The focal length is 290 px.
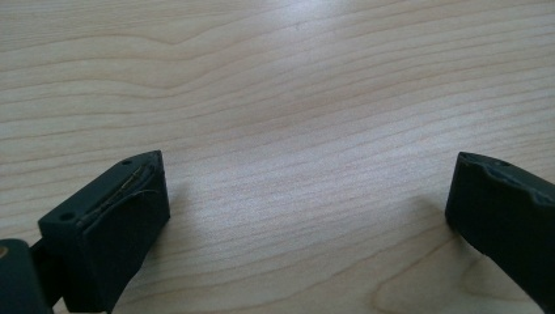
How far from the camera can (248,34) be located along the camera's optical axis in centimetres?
13.0

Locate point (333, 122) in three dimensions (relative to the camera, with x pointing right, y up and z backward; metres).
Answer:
(0.022, 0.014, -0.111)

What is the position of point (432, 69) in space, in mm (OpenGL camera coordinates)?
(66, 37, -121)

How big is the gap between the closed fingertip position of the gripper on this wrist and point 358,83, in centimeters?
4.6

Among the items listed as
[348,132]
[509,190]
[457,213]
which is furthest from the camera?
[348,132]

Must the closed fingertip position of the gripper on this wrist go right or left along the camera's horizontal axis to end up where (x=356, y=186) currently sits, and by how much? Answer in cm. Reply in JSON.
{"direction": "right", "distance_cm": 1.9}

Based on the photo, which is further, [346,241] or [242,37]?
[242,37]

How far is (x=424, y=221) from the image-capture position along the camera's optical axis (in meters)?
0.096

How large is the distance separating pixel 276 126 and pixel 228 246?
1.88 inches

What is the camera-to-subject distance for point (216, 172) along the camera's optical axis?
0.340ft

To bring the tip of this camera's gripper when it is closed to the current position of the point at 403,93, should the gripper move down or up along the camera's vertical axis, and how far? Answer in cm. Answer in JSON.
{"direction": "up", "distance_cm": 3.4}

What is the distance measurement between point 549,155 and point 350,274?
0.288ft

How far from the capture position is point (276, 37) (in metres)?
0.129

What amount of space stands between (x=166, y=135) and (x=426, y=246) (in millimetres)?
101

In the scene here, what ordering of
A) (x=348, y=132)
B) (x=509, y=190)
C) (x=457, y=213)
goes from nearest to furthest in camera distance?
(x=509, y=190) < (x=457, y=213) < (x=348, y=132)

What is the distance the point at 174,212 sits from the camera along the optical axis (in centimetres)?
9.8

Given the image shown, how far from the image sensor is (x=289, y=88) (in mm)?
118

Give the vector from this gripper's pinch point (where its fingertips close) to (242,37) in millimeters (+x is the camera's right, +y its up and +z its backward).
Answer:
(-25, 62, -16)

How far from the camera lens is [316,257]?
92 millimetres

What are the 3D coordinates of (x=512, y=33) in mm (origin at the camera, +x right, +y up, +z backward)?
(108, 57, -129)

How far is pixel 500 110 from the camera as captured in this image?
0.113 metres

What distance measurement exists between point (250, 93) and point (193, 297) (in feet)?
0.253

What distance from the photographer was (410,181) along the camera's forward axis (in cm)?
10.2

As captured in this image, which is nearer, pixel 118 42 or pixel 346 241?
pixel 346 241

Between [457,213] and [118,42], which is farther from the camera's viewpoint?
[118,42]

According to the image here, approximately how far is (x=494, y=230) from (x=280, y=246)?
0.058 m

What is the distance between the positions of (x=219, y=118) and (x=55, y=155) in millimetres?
63
